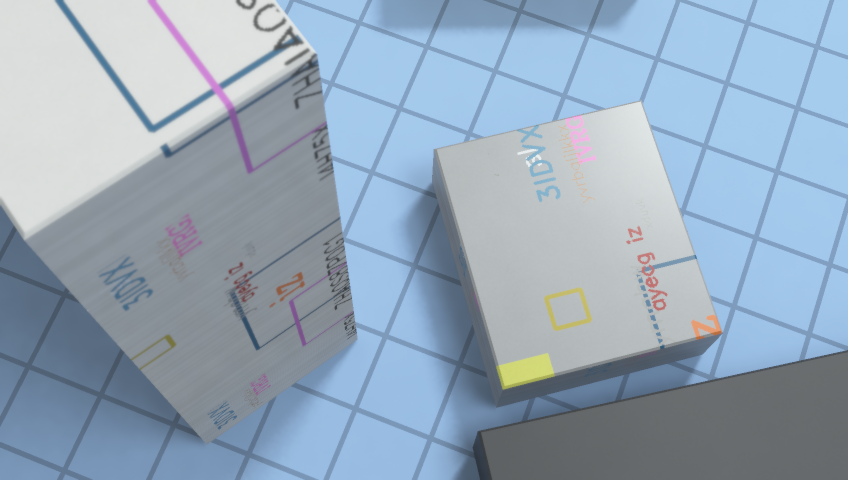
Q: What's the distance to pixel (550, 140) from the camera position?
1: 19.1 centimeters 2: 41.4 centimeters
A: 2: 41.4 centimeters
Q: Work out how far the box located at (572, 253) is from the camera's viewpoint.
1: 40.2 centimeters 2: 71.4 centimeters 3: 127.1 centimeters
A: 1: 40.2 centimeters
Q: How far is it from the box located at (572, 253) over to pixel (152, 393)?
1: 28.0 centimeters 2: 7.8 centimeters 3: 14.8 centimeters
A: 3: 14.8 centimeters
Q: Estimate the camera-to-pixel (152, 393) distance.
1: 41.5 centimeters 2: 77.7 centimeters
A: 1: 41.5 centimeters
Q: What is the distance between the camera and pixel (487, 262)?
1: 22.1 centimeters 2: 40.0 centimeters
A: 2: 40.0 centimeters
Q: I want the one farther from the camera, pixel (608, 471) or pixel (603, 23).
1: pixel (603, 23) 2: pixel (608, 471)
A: 1: pixel (603, 23)
